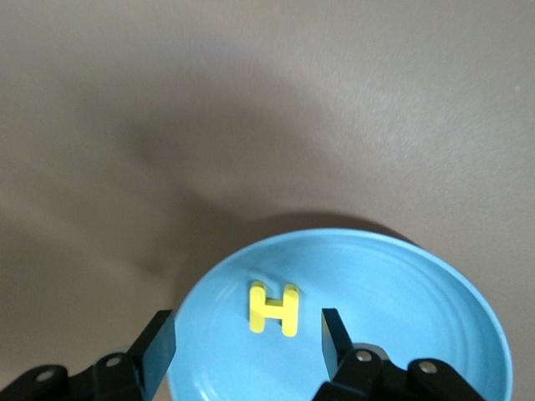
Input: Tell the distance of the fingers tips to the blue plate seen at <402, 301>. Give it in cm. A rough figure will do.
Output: about 9 cm
